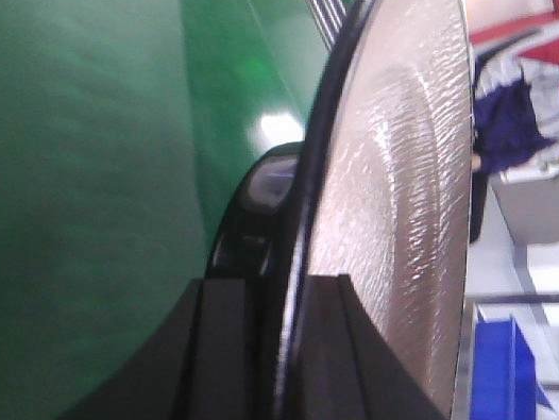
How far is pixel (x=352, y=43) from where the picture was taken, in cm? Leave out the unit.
10.7
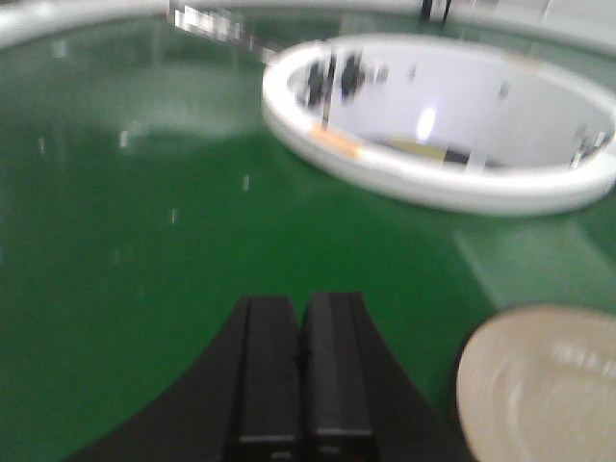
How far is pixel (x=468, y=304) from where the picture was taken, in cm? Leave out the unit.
42.9
